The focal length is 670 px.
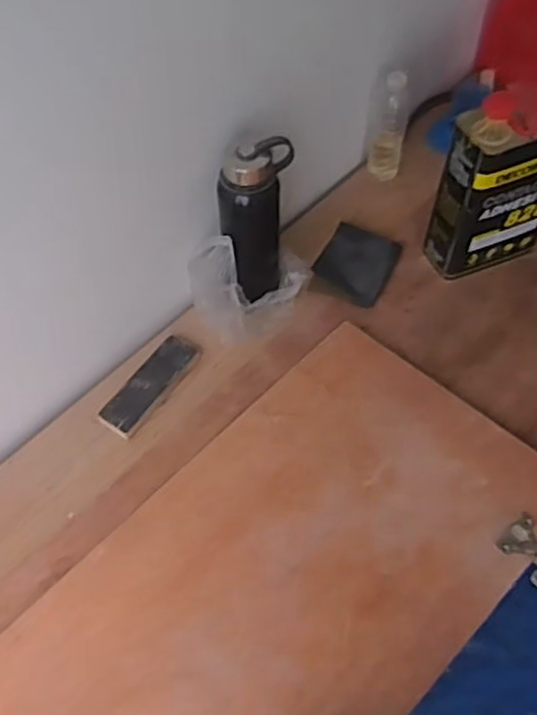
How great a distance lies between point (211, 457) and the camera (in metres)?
0.913

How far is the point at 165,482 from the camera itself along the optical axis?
2.951ft

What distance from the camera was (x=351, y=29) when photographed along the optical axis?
1.010 meters

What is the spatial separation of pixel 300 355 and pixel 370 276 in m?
0.183

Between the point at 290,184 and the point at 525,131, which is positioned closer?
the point at 525,131

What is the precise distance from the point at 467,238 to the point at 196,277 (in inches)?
15.87

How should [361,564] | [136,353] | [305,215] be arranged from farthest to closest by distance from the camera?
1. [305,215]
2. [136,353]
3. [361,564]

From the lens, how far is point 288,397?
3.135 ft

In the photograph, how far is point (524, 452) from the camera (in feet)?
2.853

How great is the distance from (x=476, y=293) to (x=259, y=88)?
450 millimetres

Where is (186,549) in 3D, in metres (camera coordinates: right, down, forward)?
(-0.106, 0.249, 0.838)

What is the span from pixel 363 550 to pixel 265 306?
417 mm

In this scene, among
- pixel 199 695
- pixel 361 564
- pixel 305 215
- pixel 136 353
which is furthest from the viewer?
pixel 305 215

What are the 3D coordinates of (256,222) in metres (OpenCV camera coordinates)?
(-0.018, -0.186, 0.961)

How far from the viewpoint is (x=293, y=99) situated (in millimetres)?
990

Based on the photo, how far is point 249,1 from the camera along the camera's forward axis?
83.4cm

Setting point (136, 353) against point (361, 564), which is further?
point (136, 353)

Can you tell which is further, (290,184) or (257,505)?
(290,184)

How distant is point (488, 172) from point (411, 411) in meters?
0.332

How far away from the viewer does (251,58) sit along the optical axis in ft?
2.894

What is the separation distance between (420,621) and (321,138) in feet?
2.435

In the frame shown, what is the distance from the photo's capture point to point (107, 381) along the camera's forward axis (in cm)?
99.2

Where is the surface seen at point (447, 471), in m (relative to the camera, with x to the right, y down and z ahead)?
(0.237, 0.154, 0.886)
